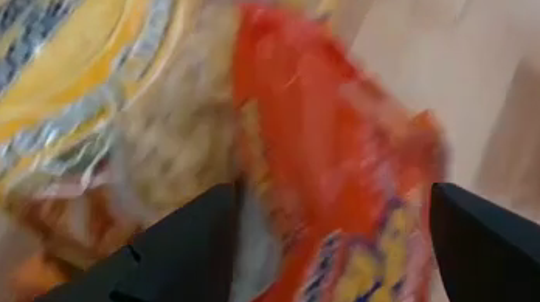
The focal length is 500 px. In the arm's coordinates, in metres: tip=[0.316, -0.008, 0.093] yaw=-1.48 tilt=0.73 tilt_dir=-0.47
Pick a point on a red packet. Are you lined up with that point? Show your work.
Red packet: at (328, 222)
Going straight down, the gripper lands at: (273, 216)
Offset right in the picture: about 0.015 m
Offset up in the picture: about -0.001 m
Picture right, in the arm's axes = (cos(yaw), sin(yaw)) = (cos(-1.48), sin(-1.48)) = (0.091, -0.996)
Picture up, in the arm's axes = (-sin(yaw), cos(yaw)) = (0.996, 0.091)
Move = offset right * picture right + offset up * picture up = 0.015 * (0.091, -0.996) + (-0.001) * (0.996, 0.091) = (0.000, -0.015) m
New position = tip + move = (0.316, -0.008) + (0.000, -0.015) = (0.316, -0.023) m
Length of the move = sqrt(0.000^2 + (-0.015)^2) = 0.015 m
Lined up (within 0.02 m)? 0.015 < 0.02, so yes
